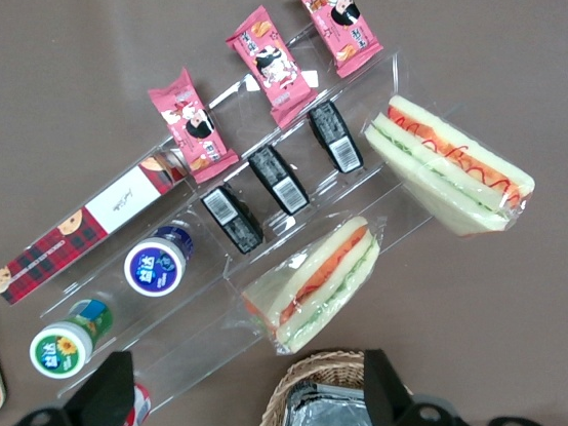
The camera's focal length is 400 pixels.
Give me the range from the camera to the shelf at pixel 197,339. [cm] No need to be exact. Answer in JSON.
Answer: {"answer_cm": 56}
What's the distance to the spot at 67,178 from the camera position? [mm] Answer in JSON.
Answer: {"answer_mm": 525}
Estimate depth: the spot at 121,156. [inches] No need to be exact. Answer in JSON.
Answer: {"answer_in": 21}
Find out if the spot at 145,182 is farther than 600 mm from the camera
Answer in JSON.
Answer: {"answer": false}
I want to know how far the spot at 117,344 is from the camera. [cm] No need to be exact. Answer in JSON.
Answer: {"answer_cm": 56}
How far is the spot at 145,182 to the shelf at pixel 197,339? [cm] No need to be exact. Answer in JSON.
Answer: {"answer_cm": 26}
